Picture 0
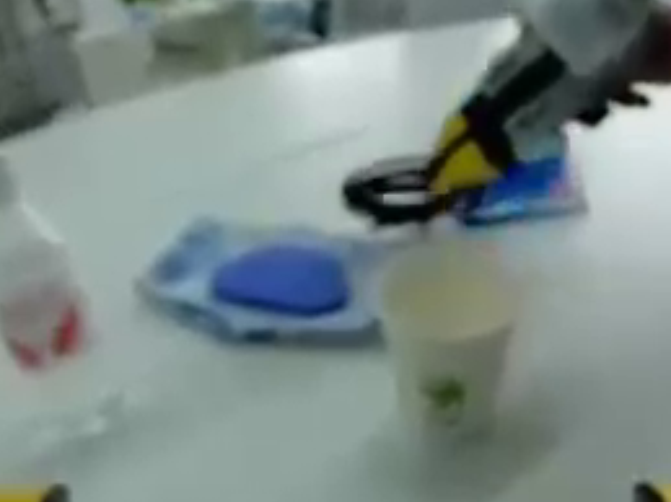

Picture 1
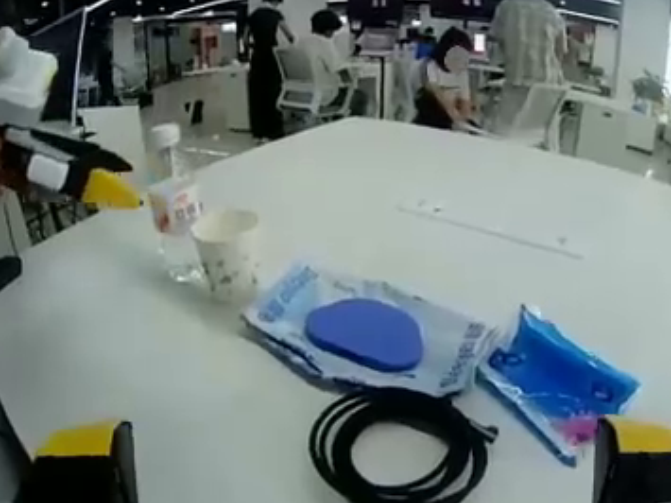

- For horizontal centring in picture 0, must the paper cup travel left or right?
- left
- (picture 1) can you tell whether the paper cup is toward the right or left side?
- left
